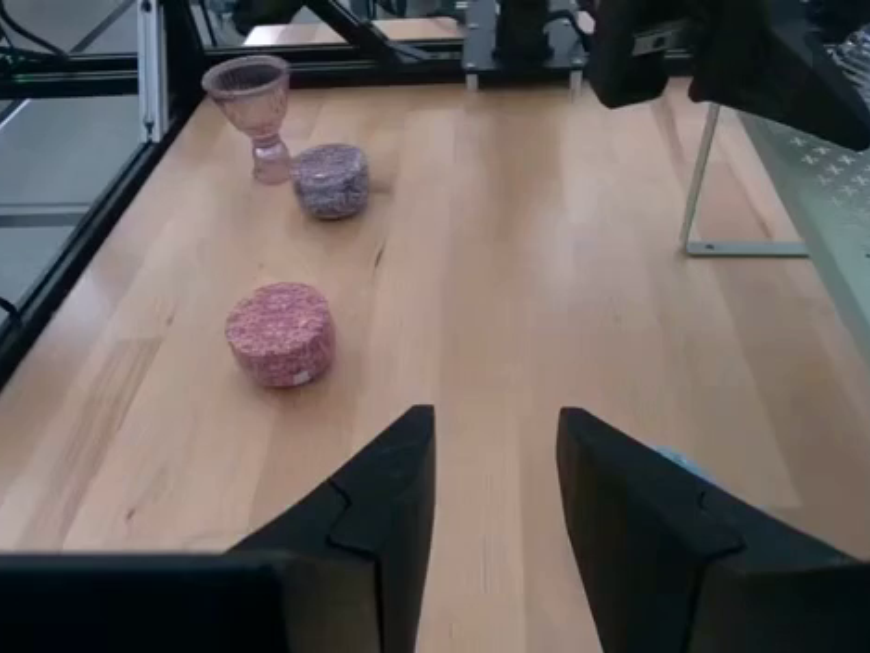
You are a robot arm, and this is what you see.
TCP to the mauve patterned holder @ (331, 179) along tool axis ... 0.38 metres
alignment offset from the gripper's centerline to the mauve patterned holder @ (331, 179) ... 0.10 metres to the left / 0.00 metres up
